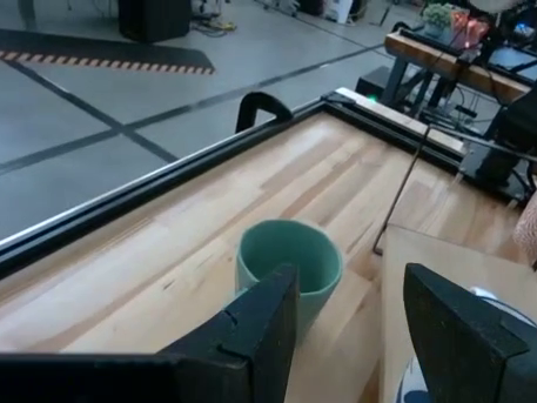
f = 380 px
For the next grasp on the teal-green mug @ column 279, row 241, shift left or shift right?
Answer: Confirmed: left.
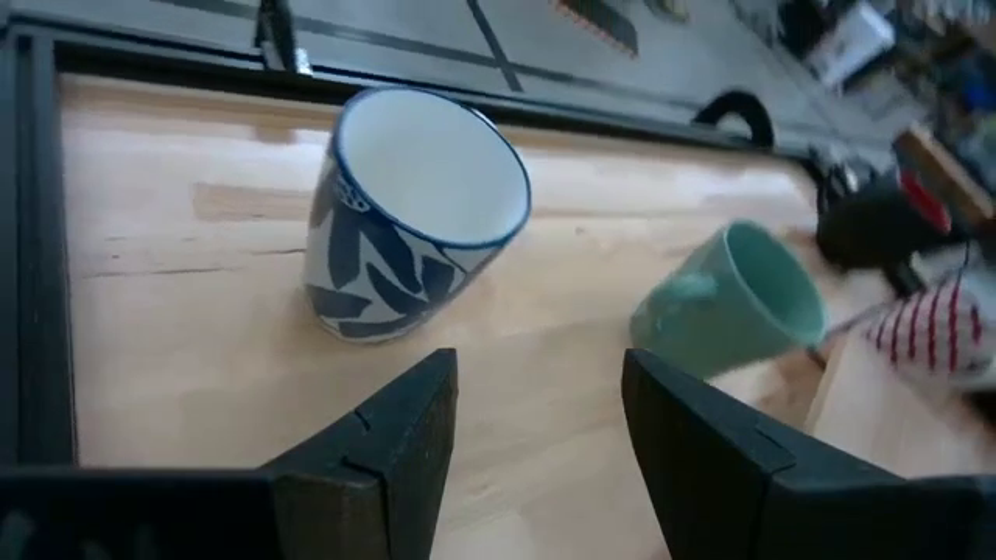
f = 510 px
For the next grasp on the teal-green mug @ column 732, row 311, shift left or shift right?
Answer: Confirmed: right.
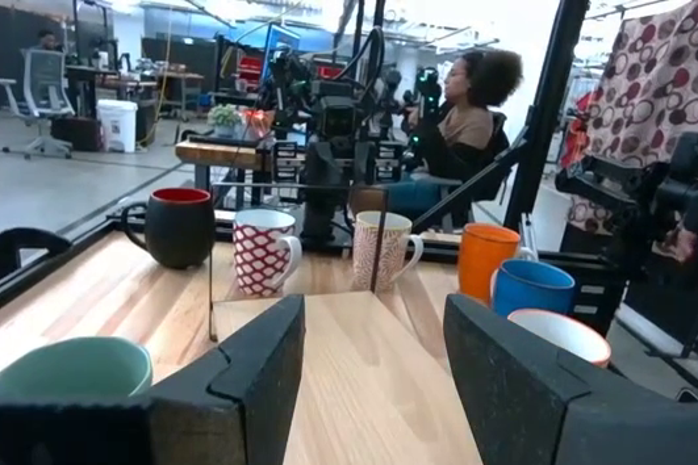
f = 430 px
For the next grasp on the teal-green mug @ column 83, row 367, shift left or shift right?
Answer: Confirmed: left.
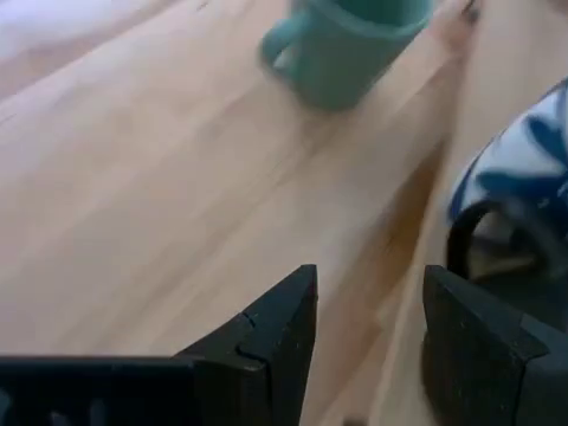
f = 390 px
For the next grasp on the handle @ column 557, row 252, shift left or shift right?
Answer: Confirmed: right.
